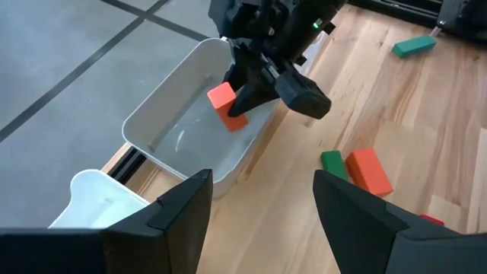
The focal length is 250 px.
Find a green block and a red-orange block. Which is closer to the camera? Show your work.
Green block: pixel (415, 46), depth ≈ 43.6 cm
Red-orange block: pixel (222, 96), depth ≈ 30.3 cm
Compare the depths: 30.3 < 43.6
Answer: red-orange block
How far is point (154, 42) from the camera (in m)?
1.694
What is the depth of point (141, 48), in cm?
166.6
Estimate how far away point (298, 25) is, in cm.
23.2
